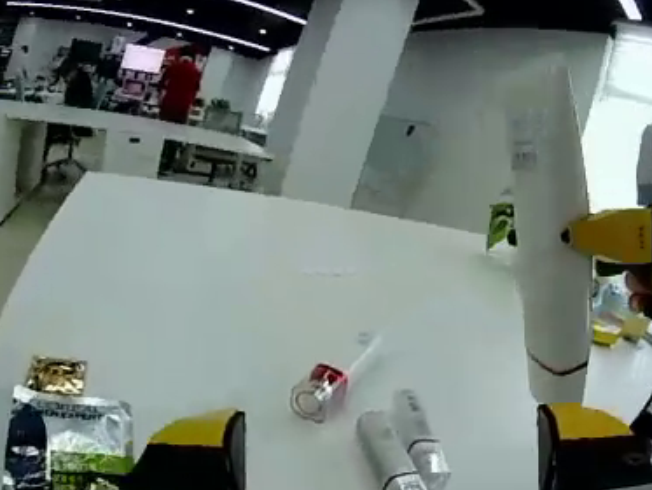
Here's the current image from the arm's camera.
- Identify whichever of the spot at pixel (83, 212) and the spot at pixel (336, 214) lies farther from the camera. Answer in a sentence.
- Of the spot at pixel (83, 212) and the spot at pixel (336, 214), the more distant from the viewpoint is the spot at pixel (336, 214).
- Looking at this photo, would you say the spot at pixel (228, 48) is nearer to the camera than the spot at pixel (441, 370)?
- no
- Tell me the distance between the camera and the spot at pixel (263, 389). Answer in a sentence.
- The estimated depth of the spot at pixel (263, 389) from the camera is 0.36 metres.
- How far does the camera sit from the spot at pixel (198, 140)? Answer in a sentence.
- Looking through the camera, the spot at pixel (198, 140) is about 2.38 metres away.
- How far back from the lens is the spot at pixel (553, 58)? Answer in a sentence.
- Along the camera's viewing axis, the spot at pixel (553, 58) is 2.35 metres out.
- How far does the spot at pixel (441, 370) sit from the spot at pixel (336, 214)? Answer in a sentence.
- The spot at pixel (441, 370) lies at a distance from the spot at pixel (336, 214) of about 0.84 metres.
